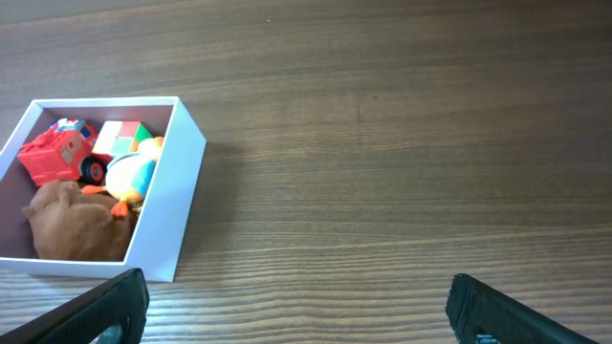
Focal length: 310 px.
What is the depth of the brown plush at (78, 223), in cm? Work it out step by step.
Actual span ≈ 7.2 cm
Endpoints: (77, 260), (79, 190)
Span in the image = sqrt((79 - 77)^2 + (260 - 190)^2) = 70 px
Distance from the camera = focal length * actual span / span in the image = 310 * 7.2 / 70 = 31.9 cm
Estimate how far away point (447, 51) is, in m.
0.476
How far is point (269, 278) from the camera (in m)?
0.336
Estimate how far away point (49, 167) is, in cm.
34.4
